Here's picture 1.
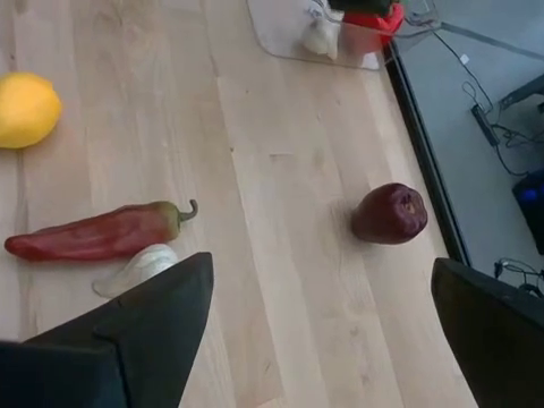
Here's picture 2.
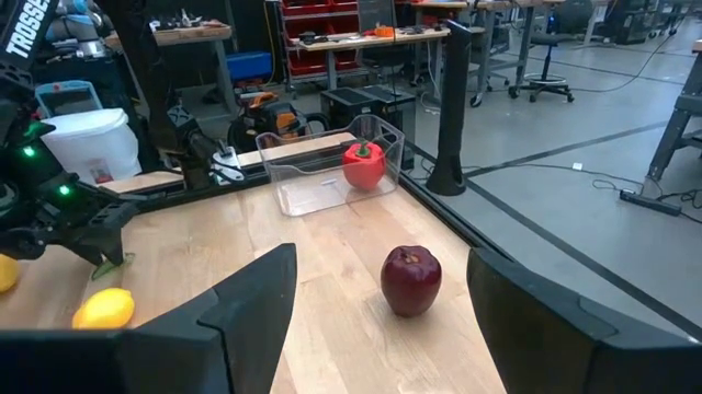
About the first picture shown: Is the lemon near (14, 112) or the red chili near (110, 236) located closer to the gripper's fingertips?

the red chili

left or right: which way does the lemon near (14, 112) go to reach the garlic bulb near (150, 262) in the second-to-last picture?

right

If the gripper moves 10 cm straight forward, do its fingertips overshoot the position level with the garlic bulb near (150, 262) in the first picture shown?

no

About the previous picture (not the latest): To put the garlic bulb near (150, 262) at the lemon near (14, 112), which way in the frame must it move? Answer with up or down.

up

